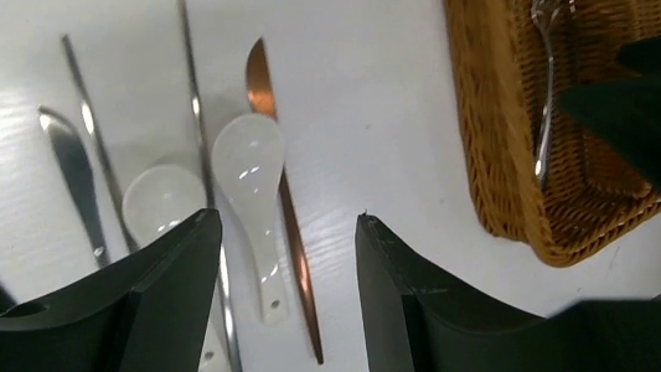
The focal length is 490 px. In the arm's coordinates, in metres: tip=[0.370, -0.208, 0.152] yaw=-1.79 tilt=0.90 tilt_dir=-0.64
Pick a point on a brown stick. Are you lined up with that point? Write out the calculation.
Brown stick: pixel (295, 239)
Going straight down, the gripper lands at: (191, 182)
Offset right in the image ≈ 0.070 m
Offset up in the image ≈ -0.041 m
Image right, in the arm's axes = (cos(yaw), sin(yaw)) = (cos(-1.79), sin(-1.79)) = (-0.217, -0.976)
Image up, in the arm's axes = (-sin(yaw), cos(yaw)) = (0.976, -0.217)
Move = offset right × image right + offset up × image up = 0.070 × (-0.217, -0.976) + (-0.041) × (0.976, -0.217) = (-0.055, -0.059) m
Goal = tip + move = (0.370, -0.208) + (-0.055, -0.059) = (0.315, -0.267) m
Distance to move = √((-0.055)² + (-0.059)²) = 0.081 m
Lined up (within 0.02 m)? 0.081 ≥ 0.02, so no
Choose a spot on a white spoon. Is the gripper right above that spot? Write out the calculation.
White spoon: pixel (249, 164)
Going straight down, the gripper lands at: (191, 182)
Offset right in the image ≈ 0.034 m
Offset up in the image ≈ 0.009 m
Image right, in the arm's axes = (cos(yaw), sin(yaw)) = (cos(-1.79), sin(-1.79)) = (-0.217, -0.976)
Image up, in the arm's axes = (-sin(yaw), cos(yaw)) = (0.976, -0.217)
Move = offset right × image right + offset up × image up = 0.034 × (-0.217, -0.976) + 0.009 × (0.976, -0.217) = (0.001, -0.035) m
Goal = tip + move = (0.370, -0.208) + (0.001, -0.035) = (0.371, -0.243) m
Distance to move = √(0.001² + (-0.035)²) = 0.035 m
Lined up (within 0.02 m)? 0.035 ≥ 0.02, so no
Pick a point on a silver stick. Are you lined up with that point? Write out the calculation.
Silver stick: pixel (202, 145)
Going straight down, the gripper lands at: (191, 182)
Offset right in the image ≈ 0.011 m
Offset up in the image ≈ 0.019 m
Image right, in the arm's axes = (cos(yaw), sin(yaw)) = (cos(-1.79), sin(-1.79)) = (-0.217, -0.976)
Image up, in the arm's axes = (-sin(yaw), cos(yaw)) = (0.976, -0.217)
Move = offset right × image right + offset up × image up = 0.011 × (-0.217, -0.976) + 0.019 × (0.976, -0.217) = (0.016, -0.015) m
Goal = tip + move = (0.370, -0.208) + (0.016, -0.015) = (0.386, -0.223) m
Distance to move = √(0.016² + (-0.015)²) = 0.022 m
Lined up (within 0.02 m)? 0.022 ≥ 0.02, so no
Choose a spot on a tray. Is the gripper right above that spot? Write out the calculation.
Tray: pixel (490, 89)
Going straight down, the gripper lands at: (191, 182)
Offset right in the image ≈ 0.187 m
Offset up in the image ≈ 0.054 m
Image right, in the arm's axes = (cos(yaw), sin(yaw)) = (cos(-1.79), sin(-1.79)) = (-0.217, -0.976)
Image up, in the arm's axes = (-sin(yaw), cos(yaw)) = (0.976, -0.217)
Move = offset right × image right + offset up × image up = 0.187 × (-0.217, -0.976) + 0.054 × (0.976, -0.217) = (0.012, -0.194) m
Goal = tip + move = (0.370, -0.208) + (0.012, -0.194) = (0.382, -0.402) m
Distance to move = √(0.012² + (-0.194)²) = 0.194 m
Lined up (within 0.02 m)? 0.194 ≥ 0.02, so no
